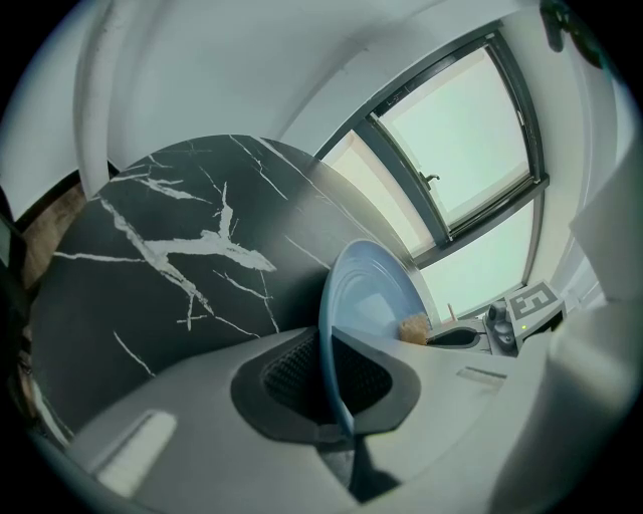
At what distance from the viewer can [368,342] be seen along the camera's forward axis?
0.082 metres

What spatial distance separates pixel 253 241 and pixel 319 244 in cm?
8.0

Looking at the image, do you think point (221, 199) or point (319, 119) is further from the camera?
point (319, 119)

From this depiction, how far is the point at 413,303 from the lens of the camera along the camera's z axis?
22.5 cm

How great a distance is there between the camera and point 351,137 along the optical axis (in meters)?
0.554

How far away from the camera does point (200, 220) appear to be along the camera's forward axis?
90 millimetres

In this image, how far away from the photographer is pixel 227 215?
0.357 feet

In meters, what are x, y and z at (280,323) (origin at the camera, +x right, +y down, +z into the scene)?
(-0.027, 0.047, 0.096)

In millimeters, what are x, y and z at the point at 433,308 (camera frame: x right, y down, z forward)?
(405, 194, 453)

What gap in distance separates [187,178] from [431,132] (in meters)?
0.900

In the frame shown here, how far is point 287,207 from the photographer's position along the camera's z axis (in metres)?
0.169

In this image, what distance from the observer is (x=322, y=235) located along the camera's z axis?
0.188 metres

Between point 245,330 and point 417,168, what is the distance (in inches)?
35.95

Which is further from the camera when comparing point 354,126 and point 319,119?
point 354,126

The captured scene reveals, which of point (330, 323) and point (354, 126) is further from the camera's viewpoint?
point (354, 126)

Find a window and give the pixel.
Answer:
[471,141]

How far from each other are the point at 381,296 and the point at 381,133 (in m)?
0.663

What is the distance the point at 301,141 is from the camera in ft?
1.066

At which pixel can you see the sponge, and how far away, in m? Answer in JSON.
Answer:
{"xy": [413, 326], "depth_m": 0.171}
